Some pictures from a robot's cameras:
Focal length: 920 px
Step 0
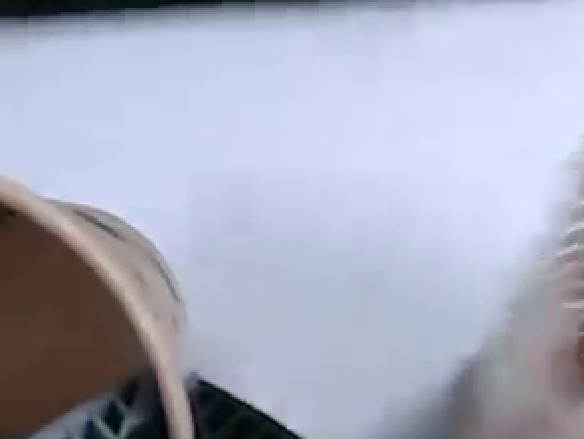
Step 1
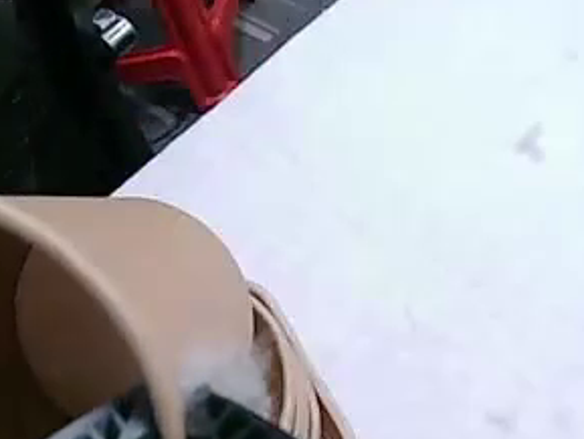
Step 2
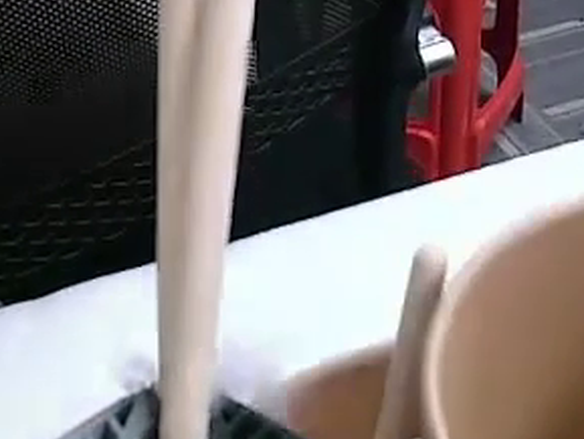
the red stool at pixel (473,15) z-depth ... 1010 mm
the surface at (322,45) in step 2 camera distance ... 576 mm
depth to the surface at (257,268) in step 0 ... 391 mm
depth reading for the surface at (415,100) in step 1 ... 431 mm
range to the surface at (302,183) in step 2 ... 657 mm
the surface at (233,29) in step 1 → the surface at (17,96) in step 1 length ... 535 mm
